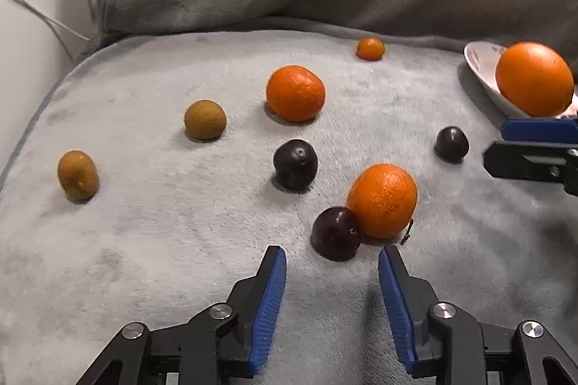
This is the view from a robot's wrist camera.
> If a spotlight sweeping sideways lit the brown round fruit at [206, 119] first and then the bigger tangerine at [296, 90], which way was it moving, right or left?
right
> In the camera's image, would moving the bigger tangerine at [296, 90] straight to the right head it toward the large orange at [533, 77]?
yes
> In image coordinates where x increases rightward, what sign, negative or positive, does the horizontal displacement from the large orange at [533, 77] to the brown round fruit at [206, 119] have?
negative
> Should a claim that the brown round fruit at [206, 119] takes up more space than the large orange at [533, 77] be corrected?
yes
